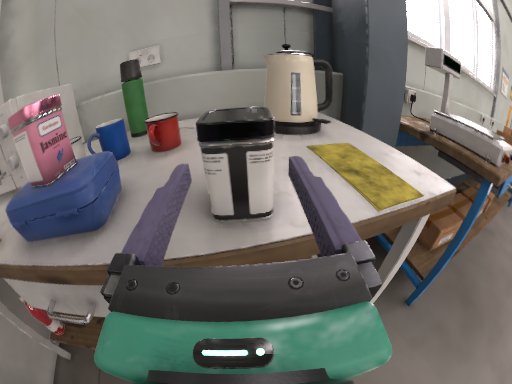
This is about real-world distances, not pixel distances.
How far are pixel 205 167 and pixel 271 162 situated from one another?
6.6 cm

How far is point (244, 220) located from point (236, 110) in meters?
0.128

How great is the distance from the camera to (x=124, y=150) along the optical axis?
0.438 meters

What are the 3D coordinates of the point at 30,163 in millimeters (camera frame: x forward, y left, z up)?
(161, 313, 40)

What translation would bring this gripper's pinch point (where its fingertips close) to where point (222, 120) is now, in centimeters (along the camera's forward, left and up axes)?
(1.7, 1.7, 4.8)

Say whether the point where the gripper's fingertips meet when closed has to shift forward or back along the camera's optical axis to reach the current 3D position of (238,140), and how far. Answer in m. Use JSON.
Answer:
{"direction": "forward", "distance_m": 0.019}

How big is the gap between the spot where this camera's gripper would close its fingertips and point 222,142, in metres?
0.037

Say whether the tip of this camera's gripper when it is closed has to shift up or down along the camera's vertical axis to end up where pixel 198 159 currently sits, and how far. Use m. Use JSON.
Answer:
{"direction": "up", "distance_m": 0.046}

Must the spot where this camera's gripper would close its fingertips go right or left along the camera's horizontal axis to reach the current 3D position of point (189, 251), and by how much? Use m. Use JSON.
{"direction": "left", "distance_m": 0.055}

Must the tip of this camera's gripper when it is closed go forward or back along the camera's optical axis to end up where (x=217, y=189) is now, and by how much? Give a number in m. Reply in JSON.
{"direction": "forward", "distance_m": 0.046}

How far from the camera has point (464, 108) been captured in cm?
108.0

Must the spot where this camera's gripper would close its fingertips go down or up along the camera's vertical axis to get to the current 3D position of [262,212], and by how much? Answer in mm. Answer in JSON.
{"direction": "down", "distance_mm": 42}

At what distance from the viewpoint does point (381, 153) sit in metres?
0.411

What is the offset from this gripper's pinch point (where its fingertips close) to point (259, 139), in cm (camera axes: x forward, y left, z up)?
(2.0, -1.7, 3.0)

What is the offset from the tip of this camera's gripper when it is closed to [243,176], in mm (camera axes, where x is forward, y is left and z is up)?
(39, -1, -3)

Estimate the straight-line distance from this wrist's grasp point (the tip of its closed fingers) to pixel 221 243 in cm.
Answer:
8.7

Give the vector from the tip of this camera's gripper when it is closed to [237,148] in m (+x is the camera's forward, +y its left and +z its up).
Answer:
(0.023, 0.003, 0.022)

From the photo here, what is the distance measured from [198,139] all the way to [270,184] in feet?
0.285

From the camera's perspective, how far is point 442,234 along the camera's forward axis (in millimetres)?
803

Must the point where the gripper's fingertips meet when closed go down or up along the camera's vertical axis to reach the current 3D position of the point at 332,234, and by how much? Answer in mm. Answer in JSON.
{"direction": "down", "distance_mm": 38}
